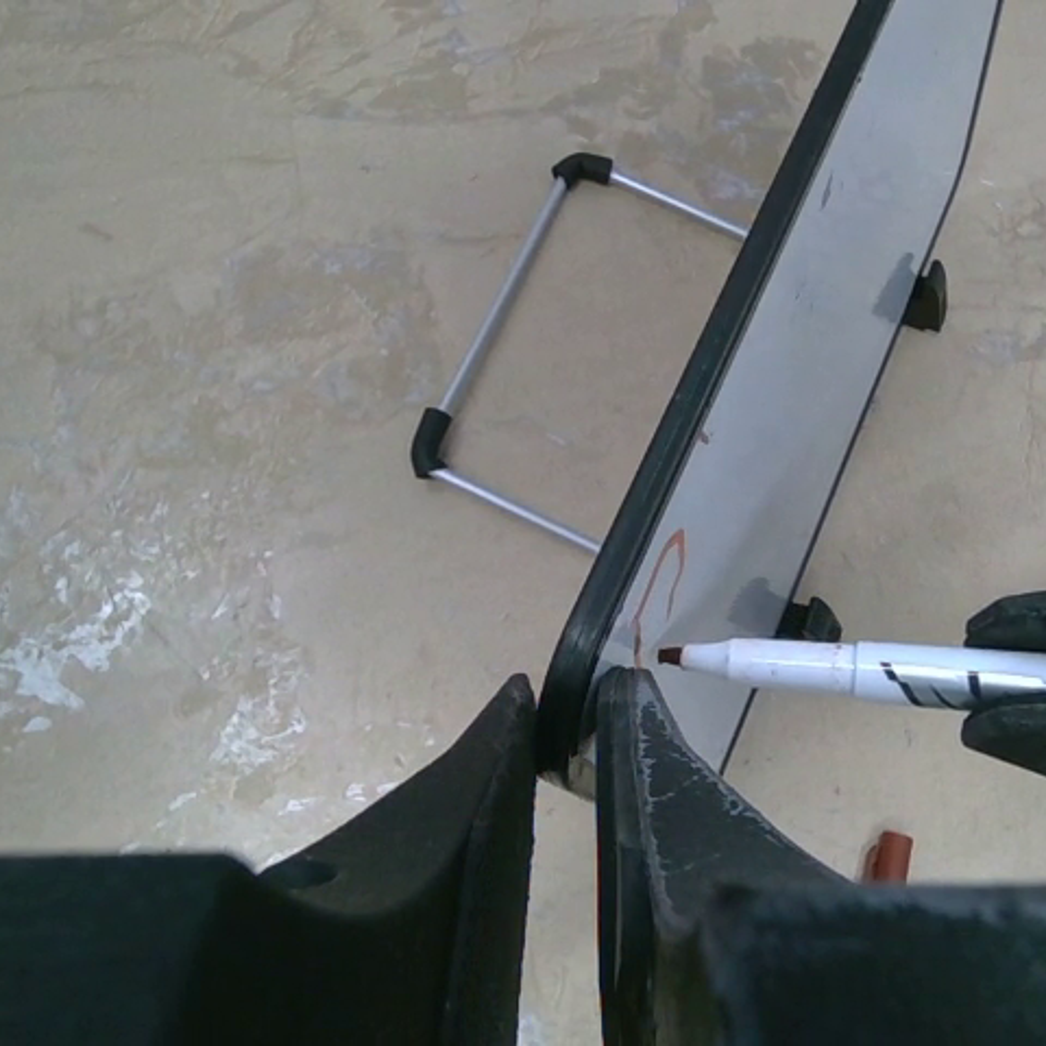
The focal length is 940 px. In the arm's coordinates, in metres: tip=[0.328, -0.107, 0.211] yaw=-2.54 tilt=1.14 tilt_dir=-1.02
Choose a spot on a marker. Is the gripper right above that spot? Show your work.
Marker: pixel (898, 674)
Where the gripper would land: (583, 684)
Gap right in the image ≈ 0.049 m
Gap up in the image ≈ 0.001 m
Image right, in the arm's axes = (cos(yaw), sin(yaw)) = (cos(-2.54), sin(-2.54)) = (-0.824, -0.566)
Image up, in the arm's axes = (-sin(yaw), cos(yaw)) = (0.566, -0.824)
Move = gap right · image right + gap up · image up = 0.049 · (-0.824, -0.566) + 0.001 · (0.566, -0.824) = (-0.040, -0.029) m
Target = tip + move = (0.328, -0.107) + (-0.040, -0.029) = (0.288, -0.136) m
Distance to move = √((-0.040)² + (-0.029)²) = 0.049 m
Lined up (within 0.02 m)? 0.049 ≥ 0.02, so no
